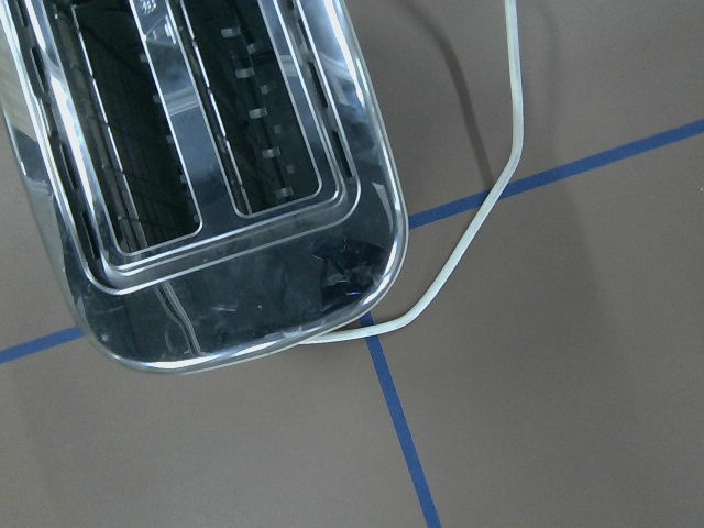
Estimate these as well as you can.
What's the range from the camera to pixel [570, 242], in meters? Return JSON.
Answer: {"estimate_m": 0.389}
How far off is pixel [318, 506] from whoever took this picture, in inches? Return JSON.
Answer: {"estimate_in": 15.4}
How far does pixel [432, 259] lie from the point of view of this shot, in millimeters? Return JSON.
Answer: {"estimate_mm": 392}
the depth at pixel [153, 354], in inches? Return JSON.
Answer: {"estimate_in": 8.5}
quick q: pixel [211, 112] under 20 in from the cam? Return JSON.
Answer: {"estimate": true}
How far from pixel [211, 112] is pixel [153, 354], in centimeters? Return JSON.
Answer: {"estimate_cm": 11.0}
